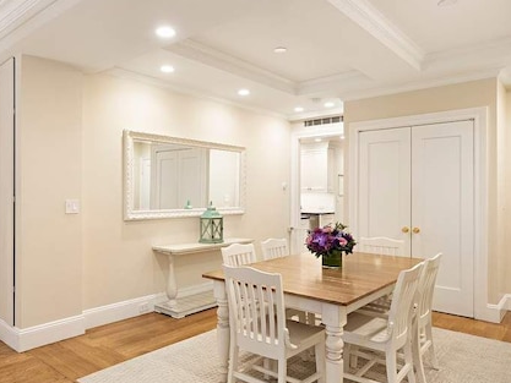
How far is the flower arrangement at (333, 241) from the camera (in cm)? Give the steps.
Edge pixels: (305, 244), (354, 238)
Actual size ≈ 36.6 cm
Size in the image = sqrt((354 - 305)^2 + (244 - 238)^2) = 49 px
Focal length ≈ 410 px
Depth = focal length * actual size / size in the image = 410 * 36.6 / 49 = 306.2 cm
